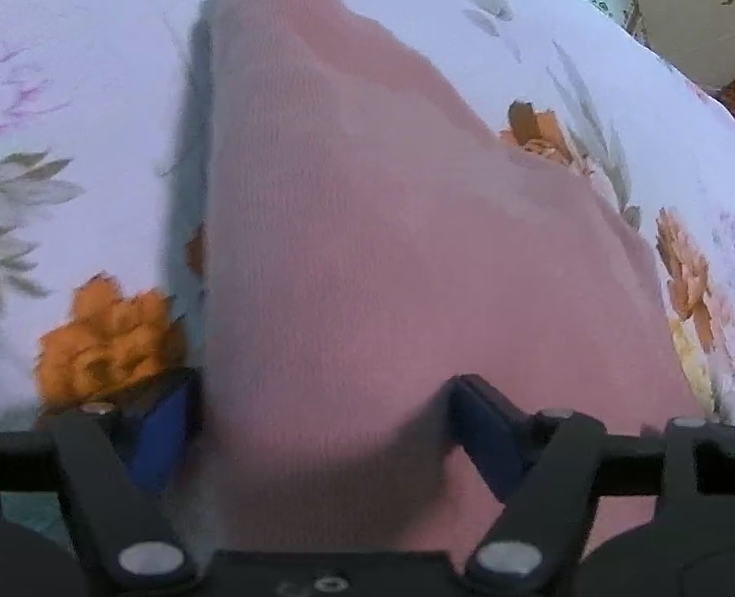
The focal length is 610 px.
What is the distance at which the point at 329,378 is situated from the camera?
131 millimetres

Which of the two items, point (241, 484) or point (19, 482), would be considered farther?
point (241, 484)

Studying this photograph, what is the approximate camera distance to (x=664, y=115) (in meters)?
0.479

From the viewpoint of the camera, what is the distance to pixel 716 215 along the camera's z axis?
0.478 metres

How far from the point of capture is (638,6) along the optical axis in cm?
131.1

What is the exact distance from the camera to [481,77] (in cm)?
29.3

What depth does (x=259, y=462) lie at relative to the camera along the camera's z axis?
0.396ft

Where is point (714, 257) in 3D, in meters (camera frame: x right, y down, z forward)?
(0.289, -0.028, 0.443)

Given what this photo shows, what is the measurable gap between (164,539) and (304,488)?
60 millimetres

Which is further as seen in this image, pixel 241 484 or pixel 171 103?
pixel 171 103

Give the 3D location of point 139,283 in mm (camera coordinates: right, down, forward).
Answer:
(-61, -3, 153)

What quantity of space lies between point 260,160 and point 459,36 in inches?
7.76

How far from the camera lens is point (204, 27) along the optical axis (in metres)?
0.197

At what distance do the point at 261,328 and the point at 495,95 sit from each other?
0.715 ft

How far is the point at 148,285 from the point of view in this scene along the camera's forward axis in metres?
0.155

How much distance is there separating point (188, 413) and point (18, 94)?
0.346ft

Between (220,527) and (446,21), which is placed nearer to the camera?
(220,527)
